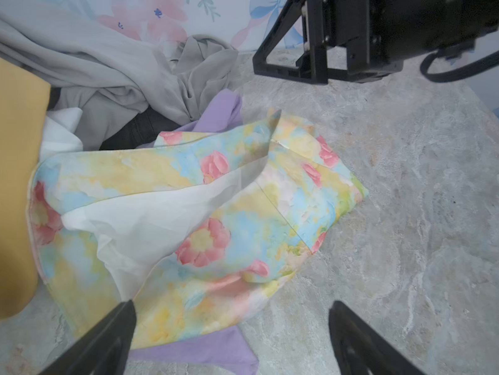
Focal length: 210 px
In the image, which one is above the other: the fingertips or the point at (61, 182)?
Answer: the point at (61, 182)
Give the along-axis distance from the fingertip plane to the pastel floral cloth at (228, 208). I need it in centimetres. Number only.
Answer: 10.7
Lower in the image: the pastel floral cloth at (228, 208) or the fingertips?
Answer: the fingertips
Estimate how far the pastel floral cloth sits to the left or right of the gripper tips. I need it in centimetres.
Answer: left 0.1
